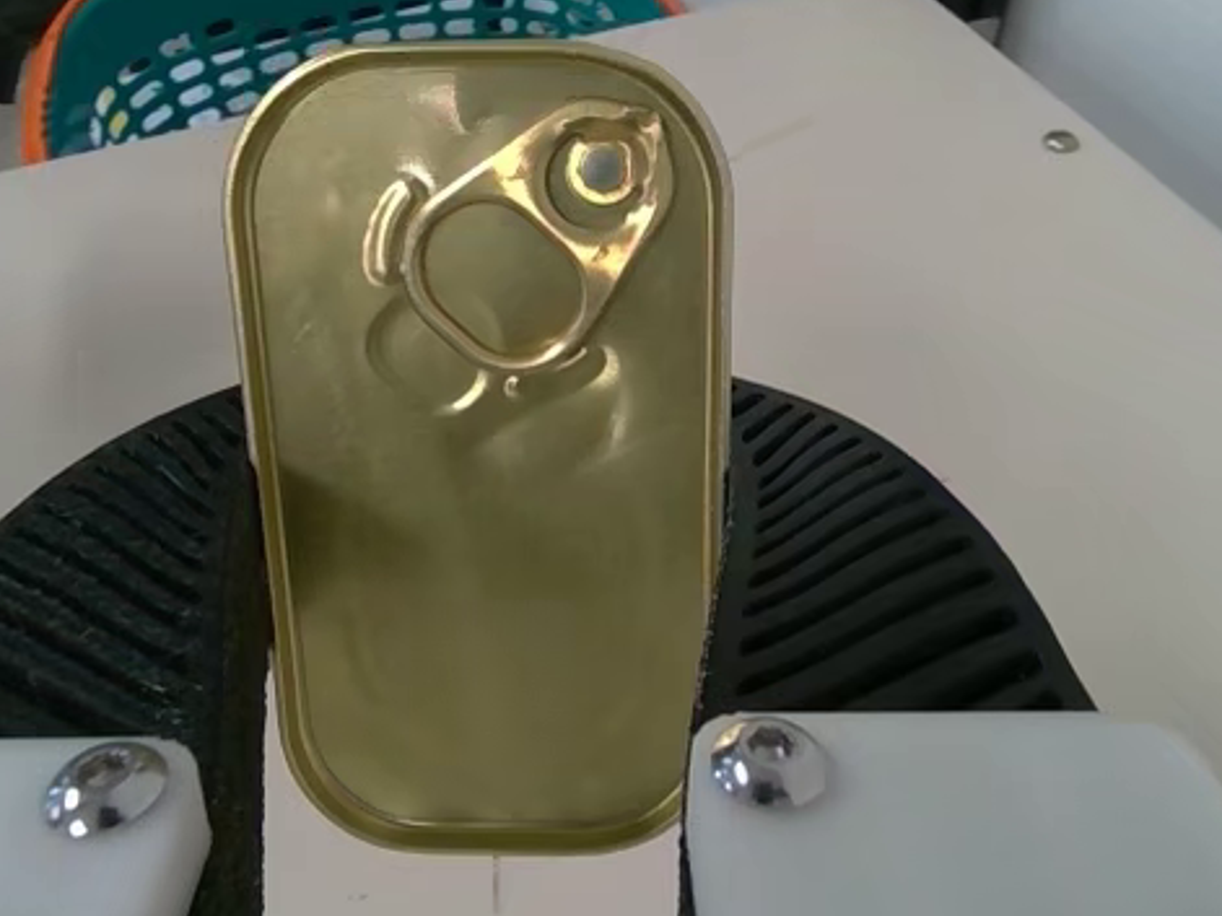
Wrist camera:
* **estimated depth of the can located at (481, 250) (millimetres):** 102
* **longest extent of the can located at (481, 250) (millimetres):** 87
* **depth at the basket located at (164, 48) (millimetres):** 681
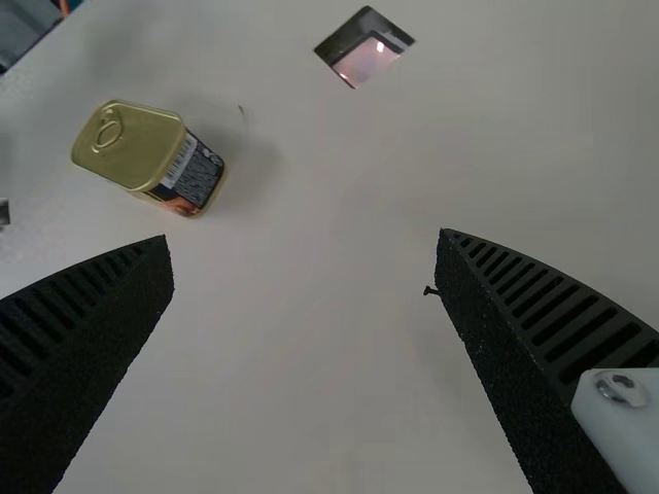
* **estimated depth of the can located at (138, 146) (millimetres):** 261
